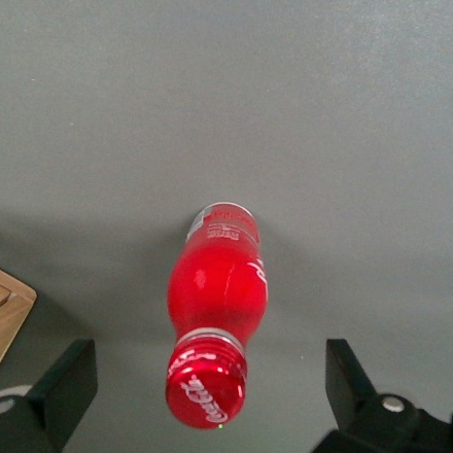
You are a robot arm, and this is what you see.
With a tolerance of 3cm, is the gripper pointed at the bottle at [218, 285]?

Yes

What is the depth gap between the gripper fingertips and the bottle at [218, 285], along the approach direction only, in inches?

About 1.0in, forward only.

